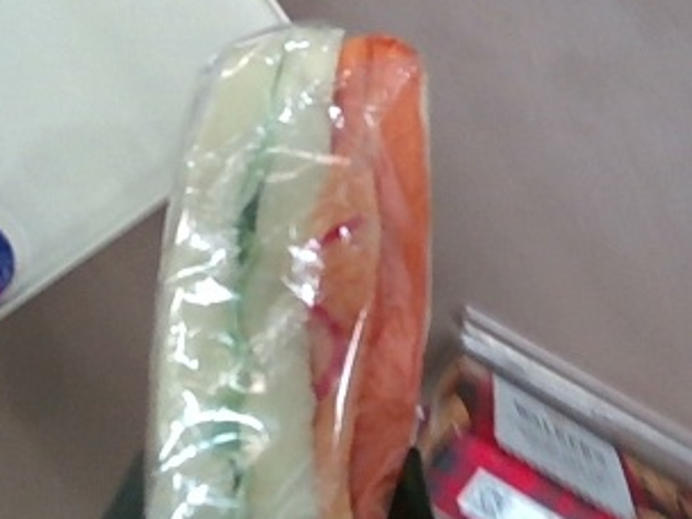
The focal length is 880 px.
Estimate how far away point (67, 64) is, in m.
0.482
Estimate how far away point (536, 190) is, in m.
0.462
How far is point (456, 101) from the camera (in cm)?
45.9
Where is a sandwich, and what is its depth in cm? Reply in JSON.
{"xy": [278, 369], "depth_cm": 14.5}
